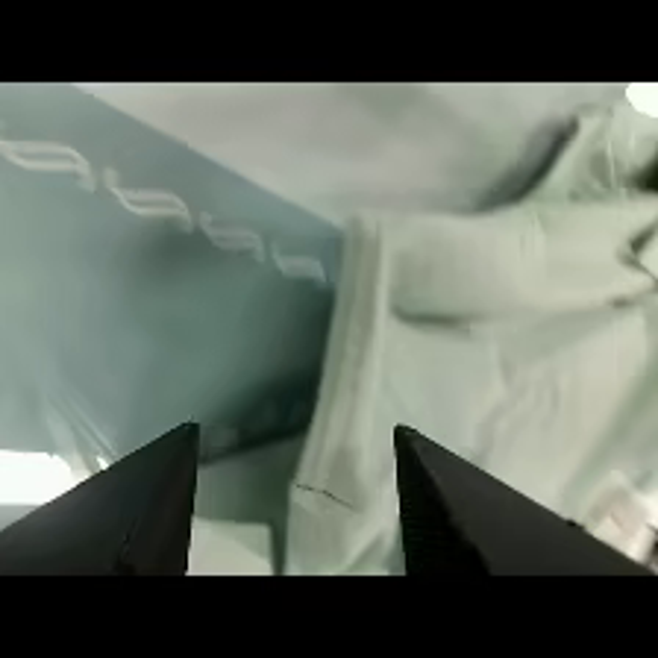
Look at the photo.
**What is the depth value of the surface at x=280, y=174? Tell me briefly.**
Depth: 9.1 inches.

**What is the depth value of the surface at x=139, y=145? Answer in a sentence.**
I'd say 7.6 inches.

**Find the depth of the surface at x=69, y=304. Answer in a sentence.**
I'd estimate 7.9 inches.

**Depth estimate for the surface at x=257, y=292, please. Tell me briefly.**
Looks like 9.8 inches.

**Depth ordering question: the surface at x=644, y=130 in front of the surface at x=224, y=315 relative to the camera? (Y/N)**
N.

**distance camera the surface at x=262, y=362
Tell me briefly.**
Roughly 10.6 inches.

